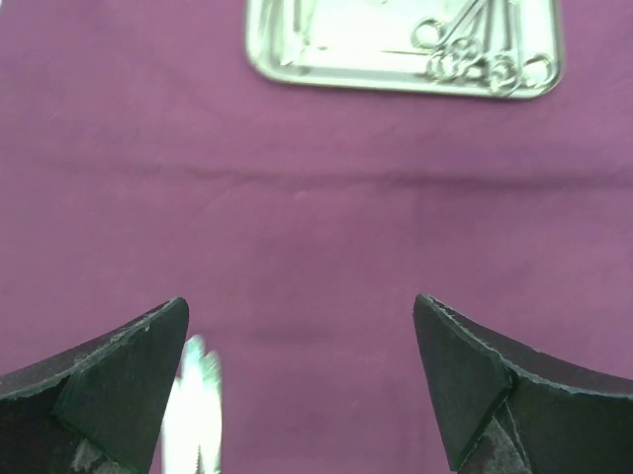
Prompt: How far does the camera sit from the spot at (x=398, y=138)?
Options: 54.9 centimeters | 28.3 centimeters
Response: 28.3 centimeters

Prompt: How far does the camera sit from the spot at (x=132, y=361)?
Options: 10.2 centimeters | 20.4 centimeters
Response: 10.2 centimeters

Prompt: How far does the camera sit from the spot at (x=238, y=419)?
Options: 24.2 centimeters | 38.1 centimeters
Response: 24.2 centimeters

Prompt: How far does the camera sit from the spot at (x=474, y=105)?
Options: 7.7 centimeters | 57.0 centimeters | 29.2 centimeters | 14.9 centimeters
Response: 29.2 centimeters

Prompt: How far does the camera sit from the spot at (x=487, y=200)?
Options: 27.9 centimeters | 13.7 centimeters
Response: 27.9 centimeters

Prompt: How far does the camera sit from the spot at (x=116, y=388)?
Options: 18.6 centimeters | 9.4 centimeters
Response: 9.4 centimeters

